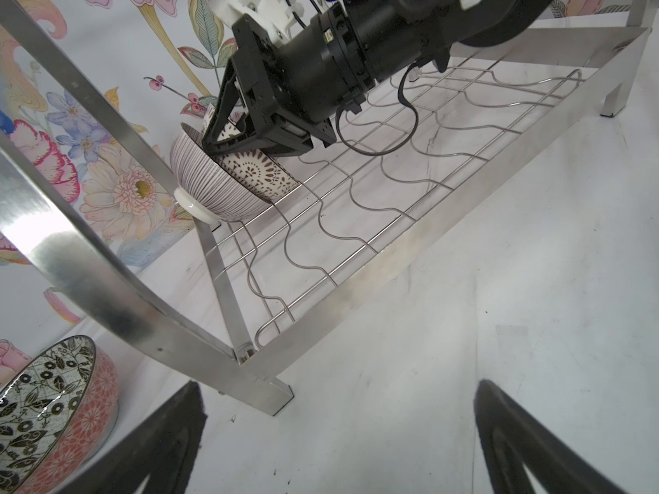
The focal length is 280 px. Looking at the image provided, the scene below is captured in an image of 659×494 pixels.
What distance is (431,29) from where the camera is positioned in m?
0.153

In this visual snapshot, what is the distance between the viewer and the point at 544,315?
0.576 ft

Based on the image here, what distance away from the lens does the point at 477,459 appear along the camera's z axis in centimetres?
14.9

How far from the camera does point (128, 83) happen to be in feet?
1.197

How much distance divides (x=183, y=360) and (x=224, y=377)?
0.029 meters

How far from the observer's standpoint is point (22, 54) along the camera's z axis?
0.308m

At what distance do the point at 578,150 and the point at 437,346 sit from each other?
21.4 cm

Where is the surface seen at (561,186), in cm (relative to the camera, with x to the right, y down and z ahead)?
(19.5, -4.8, 22.4)

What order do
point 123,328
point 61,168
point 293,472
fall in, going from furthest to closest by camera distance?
point 61,168 → point 293,472 → point 123,328

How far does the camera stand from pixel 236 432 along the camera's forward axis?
0.212m

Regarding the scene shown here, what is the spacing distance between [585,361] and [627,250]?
0.082 meters

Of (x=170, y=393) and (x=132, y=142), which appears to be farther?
(x=132, y=142)

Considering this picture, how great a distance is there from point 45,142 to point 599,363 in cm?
55.9

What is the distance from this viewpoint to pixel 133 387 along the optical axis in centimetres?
28.0

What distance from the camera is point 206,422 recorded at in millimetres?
227

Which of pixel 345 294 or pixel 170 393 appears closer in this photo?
pixel 345 294

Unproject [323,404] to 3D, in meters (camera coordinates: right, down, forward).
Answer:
(-0.003, 0.103, 0.198)

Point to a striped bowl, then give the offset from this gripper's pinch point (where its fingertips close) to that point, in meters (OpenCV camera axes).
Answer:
[209, 179], offset (-0.109, -0.105, 0.154)
